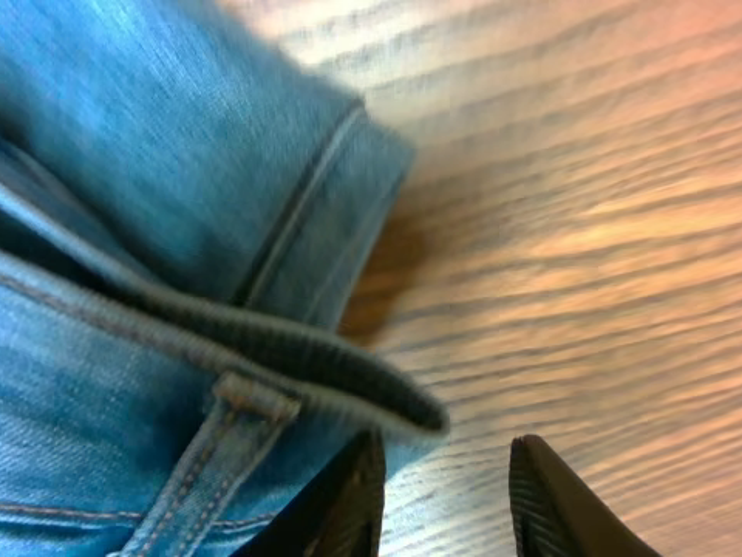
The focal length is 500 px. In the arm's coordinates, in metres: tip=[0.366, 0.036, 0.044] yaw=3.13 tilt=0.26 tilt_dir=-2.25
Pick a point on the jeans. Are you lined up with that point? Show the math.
Jeans: at (110, 232)
Going straight down, the gripper lands at: (415, 354)
Error right in the image ≈ -0.079 m
Error up in the image ≈ 0.036 m
Image right, in the arm's axes = (cos(yaw), sin(yaw)) = (cos(3.13), sin(3.13)) = (-1.000, 0.012)
Image up, in the arm's axes = (-sin(yaw), cos(yaw)) = (-0.012, -1.000)
Move = error right × image right + error up × image up = -0.079 × (-1.000, 0.012) + 0.036 × (-0.012, -1.000) = (0.079, -0.037) m
Goal = tip + move = (0.366, 0.036) + (0.079, -0.037) = (0.445, -0.001) m
Distance to move = √(0.079² + (-0.037)²) = 0.087 m
Lined up (within 0.02 m)? 0.087 ≥ 0.02, so no
